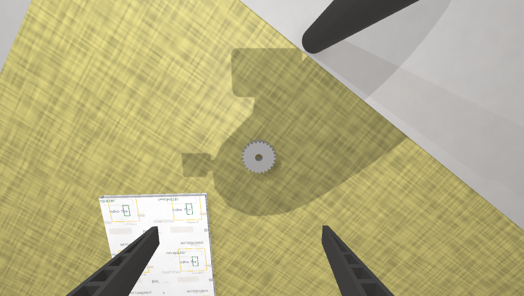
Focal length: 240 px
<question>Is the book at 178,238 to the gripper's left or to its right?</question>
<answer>Left</answer>
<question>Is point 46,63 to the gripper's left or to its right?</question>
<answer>Left</answer>
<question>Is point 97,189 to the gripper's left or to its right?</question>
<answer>Left</answer>
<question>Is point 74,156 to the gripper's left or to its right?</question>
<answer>Left</answer>
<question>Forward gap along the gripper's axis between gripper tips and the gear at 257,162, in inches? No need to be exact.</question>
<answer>7 inches</answer>
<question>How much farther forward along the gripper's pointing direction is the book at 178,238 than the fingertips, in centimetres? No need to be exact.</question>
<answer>20 centimetres</answer>
